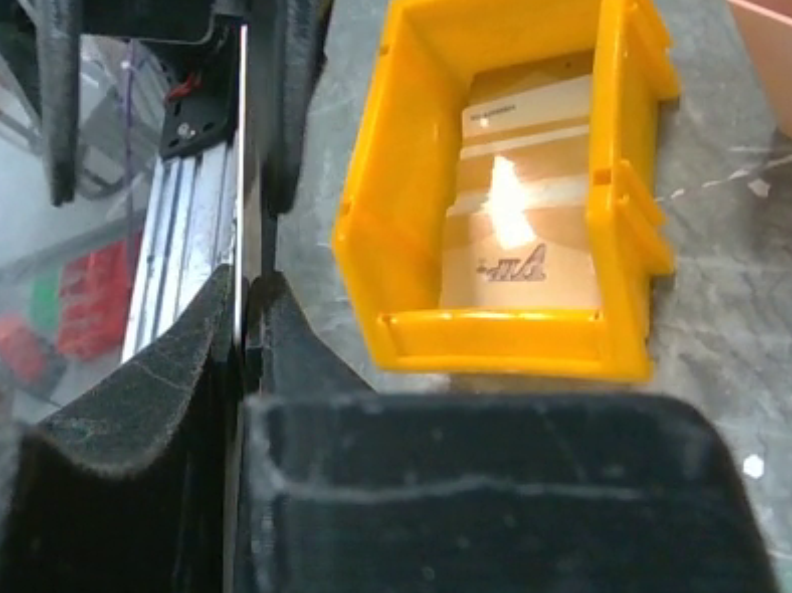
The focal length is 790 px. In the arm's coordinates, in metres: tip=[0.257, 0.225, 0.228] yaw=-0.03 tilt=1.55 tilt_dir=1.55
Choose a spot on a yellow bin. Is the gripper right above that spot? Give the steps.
Yellow bin: at (569, 7)
Going straight down, the gripper lands at: (637, 531)
Error right in the image ≈ 0.045 m (as if seen from straight overhead; perspective puts the point's pixel left of the landing spot)
Error up in the image ≈ 0.211 m
Image right, in the arm's axes = (cos(yaw), sin(yaw)) = (cos(-0.03), sin(-0.03)) = (1.000, -0.030)
Image up, in the arm's axes = (-sin(yaw), cos(yaw)) = (0.030, 1.000)
Move = error right * image right + error up * image up = 0.045 * (1.000, -0.030) + 0.211 * (0.030, 1.000) = (0.051, 0.210) m
Goal = tip + move = (0.257, 0.225) + (0.051, 0.210) = (0.308, 0.435) m
Length of the move = sqrt(0.051^2 + 0.210^2) = 0.216 m
Lined up (within 0.02 m)? 0.216 >= 0.02, so no
